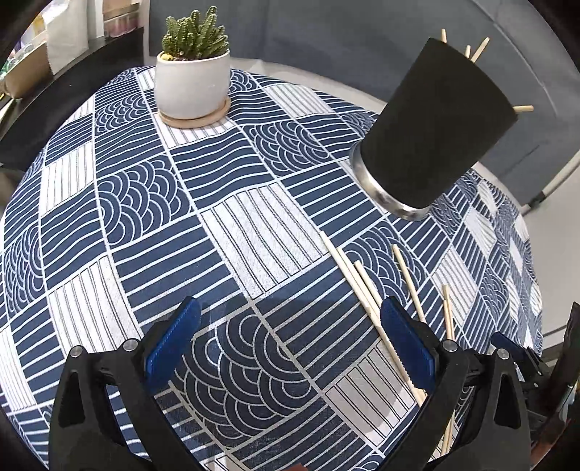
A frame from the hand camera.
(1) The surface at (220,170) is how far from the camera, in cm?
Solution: ~17.2 centimetres
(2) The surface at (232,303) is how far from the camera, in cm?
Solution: ~13.0 centimetres
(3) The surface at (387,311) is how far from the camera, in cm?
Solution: ~10.1 centimetres
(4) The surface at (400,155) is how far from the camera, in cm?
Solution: ~17.0 centimetres
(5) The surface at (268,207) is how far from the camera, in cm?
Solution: ~16.8 centimetres
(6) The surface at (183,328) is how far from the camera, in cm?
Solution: ~8.8 centimetres
